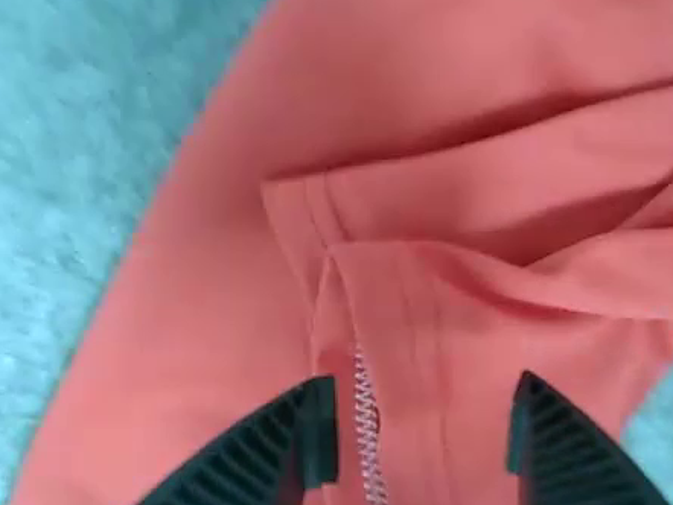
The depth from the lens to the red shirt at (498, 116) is 15.6 cm.
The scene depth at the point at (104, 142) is 19.0 cm.
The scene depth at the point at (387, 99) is 16.3 cm.
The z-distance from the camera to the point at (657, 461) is 17.6 cm.
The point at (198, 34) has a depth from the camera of 18.2 cm.
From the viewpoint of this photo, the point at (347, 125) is 16.7 cm away.
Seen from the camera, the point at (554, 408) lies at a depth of 11.5 cm.
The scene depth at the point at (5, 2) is 19.0 cm.
